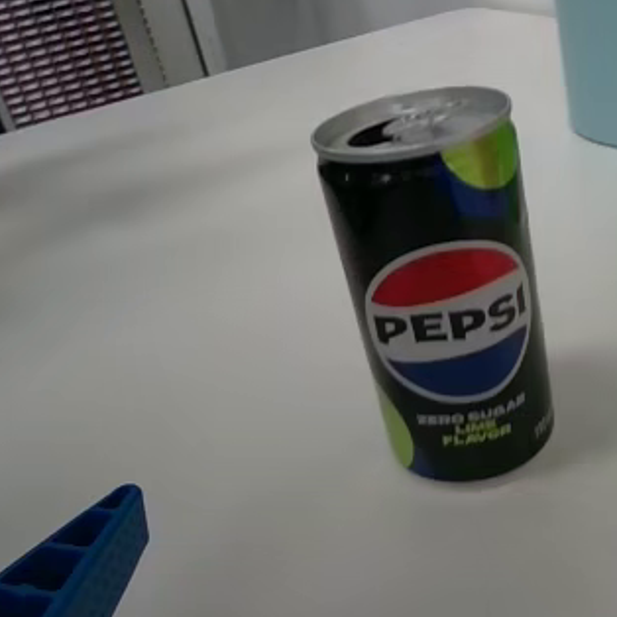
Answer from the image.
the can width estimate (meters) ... 0.048
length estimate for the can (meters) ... 0.108
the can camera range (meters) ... 0.182
